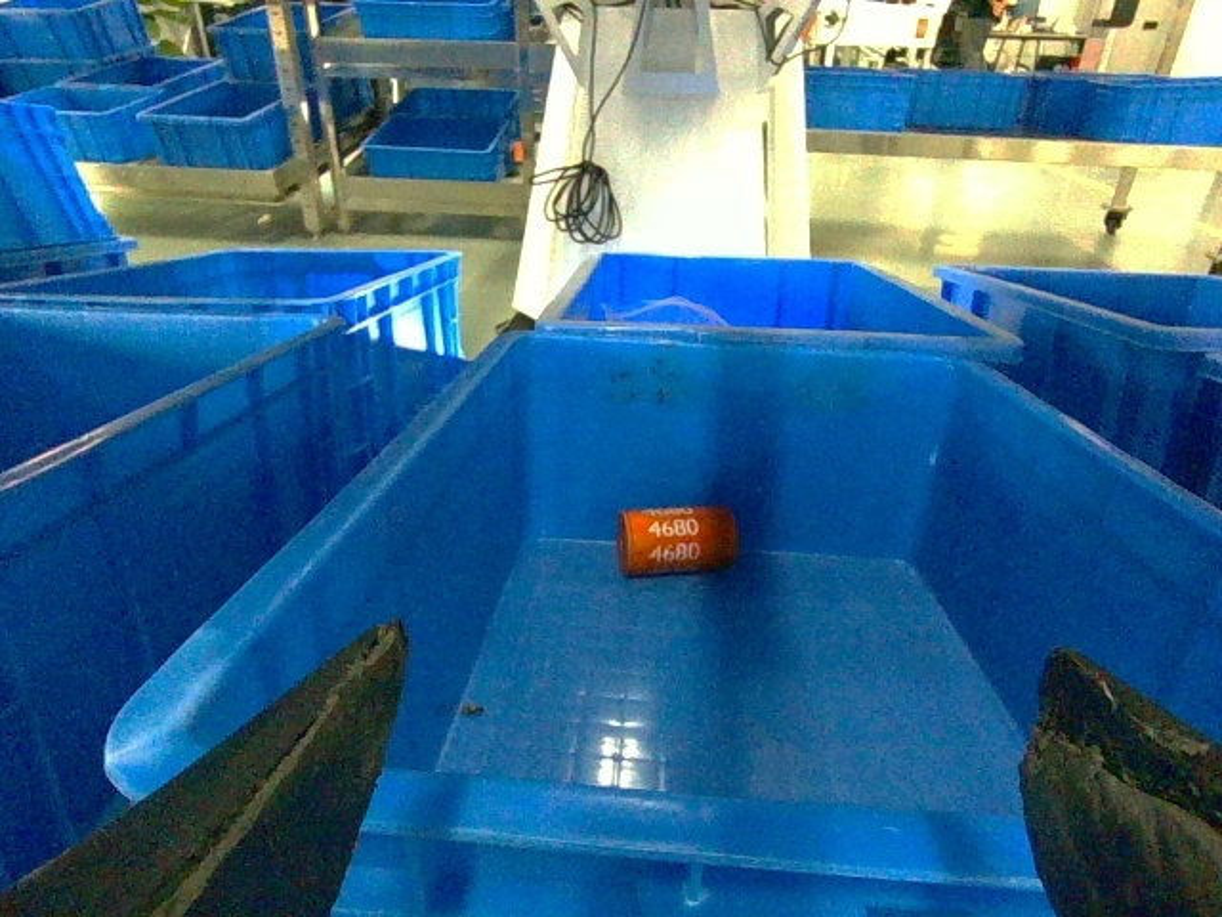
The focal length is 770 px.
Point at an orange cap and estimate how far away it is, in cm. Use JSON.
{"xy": [676, 539], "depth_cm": 52.6}
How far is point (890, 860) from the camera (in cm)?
13.4
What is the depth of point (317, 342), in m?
0.53
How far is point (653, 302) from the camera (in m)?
0.80
